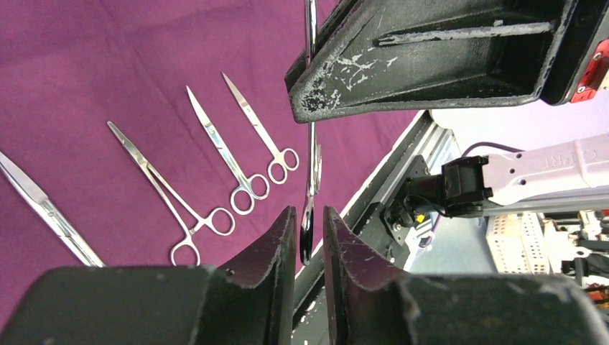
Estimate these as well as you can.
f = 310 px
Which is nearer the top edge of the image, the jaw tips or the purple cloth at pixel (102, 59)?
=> the purple cloth at pixel (102, 59)
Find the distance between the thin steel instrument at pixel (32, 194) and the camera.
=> 20.4 cm
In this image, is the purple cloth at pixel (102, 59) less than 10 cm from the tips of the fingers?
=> no
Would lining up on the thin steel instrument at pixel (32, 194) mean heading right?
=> no
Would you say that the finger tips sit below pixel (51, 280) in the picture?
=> no
